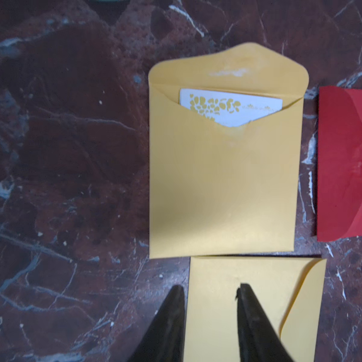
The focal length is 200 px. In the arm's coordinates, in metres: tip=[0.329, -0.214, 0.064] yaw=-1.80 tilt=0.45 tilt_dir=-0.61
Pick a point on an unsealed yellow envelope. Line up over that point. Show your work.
Unsealed yellow envelope: pixel (224, 176)
Spot straight below the gripper: (197, 250)
Offset right in the image: about 0.019 m
Offset up in the image: about 0.051 m
Image right, in the arm's axes = (cos(yaw), sin(yaw)) = (cos(-1.80), sin(-1.80)) = (-0.227, -0.974)
Image up, in the arm's axes = (-sin(yaw), cos(yaw)) = (0.974, -0.227)
Move = offset right * image right + offset up * image up = 0.019 * (-0.227, -0.974) + 0.051 * (0.974, -0.227) = (0.045, -0.030) m
Goal = tip + move = (0.329, -0.214) + (0.045, -0.030) = (0.374, -0.244) m
Distance to move = sqrt(0.045^2 + (-0.030)^2) = 0.054 m
Lined up already (within 0.02 m)? 0.054 >= 0.02, so no
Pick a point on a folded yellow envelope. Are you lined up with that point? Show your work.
Folded yellow envelope: pixel (279, 286)
Spot straight below the gripper: (197, 250)
Offset right in the image: about 0.066 m
Offset up in the image: about -0.033 m
Image right, in the arm's axes = (cos(yaw), sin(yaw)) = (cos(-1.80), sin(-1.80)) = (-0.227, -0.974)
Image up, in the arm's axes = (-sin(yaw), cos(yaw)) = (0.974, -0.227)
Move = offset right * image right + offset up * image up = 0.066 * (-0.227, -0.974) + (-0.033) * (0.974, -0.227) = (-0.047, -0.057) m
Goal = tip + move = (0.329, -0.214) + (-0.047, -0.057) = (0.282, -0.271) m
Distance to move = sqrt((-0.047)^2 + (-0.057)^2) = 0.074 m
Lined up (within 0.02 m)? 0.074 >= 0.02, so no
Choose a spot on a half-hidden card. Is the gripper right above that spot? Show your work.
Half-hidden card: pixel (230, 107)
Spot straight below the gripper: (197, 250)
Offset right in the image: about 0.023 m
Offset up in the image: about 0.095 m
Image right, in the arm's axes = (cos(yaw), sin(yaw)) = (cos(-1.80), sin(-1.80)) = (-0.227, -0.974)
Image up, in the arm's axes = (-sin(yaw), cos(yaw)) = (0.974, -0.227)
Move = offset right * image right + offset up * image up = 0.023 * (-0.227, -0.974) + 0.095 * (0.974, -0.227) = (0.087, -0.044) m
Goal = tip + move = (0.329, -0.214) + (0.087, -0.044) = (0.416, -0.258) m
Distance to move = sqrt(0.087^2 + (-0.044)^2) = 0.097 m
Lined up (within 0.02 m)? 0.097 >= 0.02, so no
